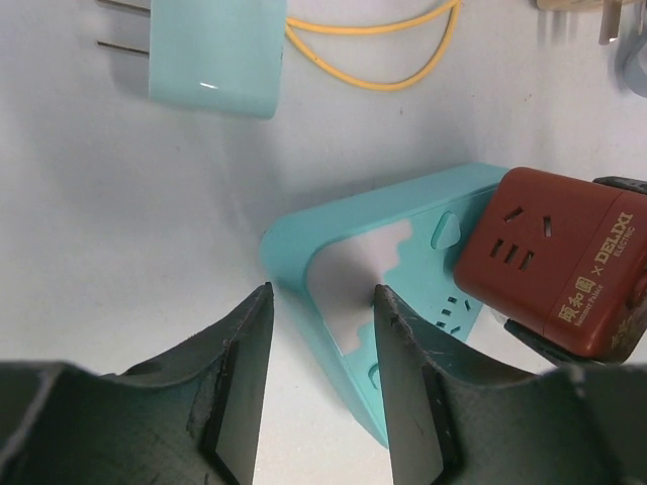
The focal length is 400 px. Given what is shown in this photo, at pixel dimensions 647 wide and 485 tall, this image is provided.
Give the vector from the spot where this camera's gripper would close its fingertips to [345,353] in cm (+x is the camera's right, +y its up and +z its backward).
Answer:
(0.9, -2.4, -0.3)

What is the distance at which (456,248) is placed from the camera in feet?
0.551

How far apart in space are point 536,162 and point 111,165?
0.222 m

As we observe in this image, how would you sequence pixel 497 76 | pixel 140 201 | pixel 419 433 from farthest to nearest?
pixel 497 76, pixel 140 201, pixel 419 433

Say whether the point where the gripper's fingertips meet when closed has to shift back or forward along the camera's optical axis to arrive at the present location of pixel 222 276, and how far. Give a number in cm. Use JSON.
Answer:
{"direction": "forward", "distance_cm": 2.1}

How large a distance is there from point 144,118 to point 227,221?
1.96 inches

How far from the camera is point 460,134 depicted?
8.05 inches

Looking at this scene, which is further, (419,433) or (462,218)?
(462,218)

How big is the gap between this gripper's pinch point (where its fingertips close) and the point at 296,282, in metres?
0.020

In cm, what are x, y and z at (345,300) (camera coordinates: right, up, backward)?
(0.7, -2.0, -14.3)

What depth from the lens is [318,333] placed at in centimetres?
14.7

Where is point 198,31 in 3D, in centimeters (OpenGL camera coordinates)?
(-4.0, 6.7, -12.3)

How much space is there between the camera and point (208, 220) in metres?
0.163

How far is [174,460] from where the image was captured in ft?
0.203

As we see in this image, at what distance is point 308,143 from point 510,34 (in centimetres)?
12.5

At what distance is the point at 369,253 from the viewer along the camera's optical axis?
142 millimetres

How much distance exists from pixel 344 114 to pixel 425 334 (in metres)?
0.116

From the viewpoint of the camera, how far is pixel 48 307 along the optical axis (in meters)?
0.146

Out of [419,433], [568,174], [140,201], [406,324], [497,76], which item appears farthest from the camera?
[568,174]

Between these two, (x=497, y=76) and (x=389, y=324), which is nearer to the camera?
(x=389, y=324)

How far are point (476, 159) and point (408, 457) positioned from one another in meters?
0.170

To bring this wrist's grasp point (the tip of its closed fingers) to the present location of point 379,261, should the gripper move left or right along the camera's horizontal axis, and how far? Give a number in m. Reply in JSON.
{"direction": "right", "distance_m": 0.021}

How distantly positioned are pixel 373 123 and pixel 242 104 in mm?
70

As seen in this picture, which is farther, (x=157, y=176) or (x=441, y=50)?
(x=441, y=50)

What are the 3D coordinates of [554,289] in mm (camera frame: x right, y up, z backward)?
(79, -15, -136)

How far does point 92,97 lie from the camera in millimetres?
136

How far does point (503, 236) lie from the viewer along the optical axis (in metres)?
0.156
